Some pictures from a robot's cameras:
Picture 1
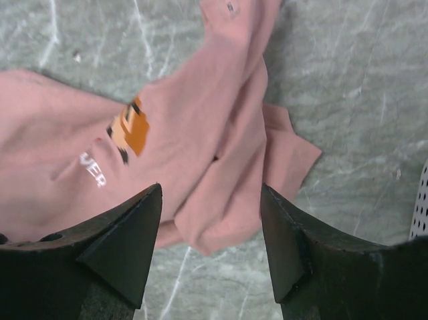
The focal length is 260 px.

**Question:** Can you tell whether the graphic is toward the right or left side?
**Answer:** left

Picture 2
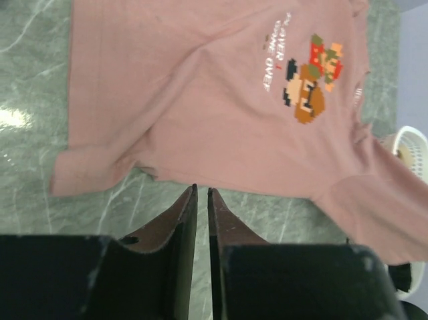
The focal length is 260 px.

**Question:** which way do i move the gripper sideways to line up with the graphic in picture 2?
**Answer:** right

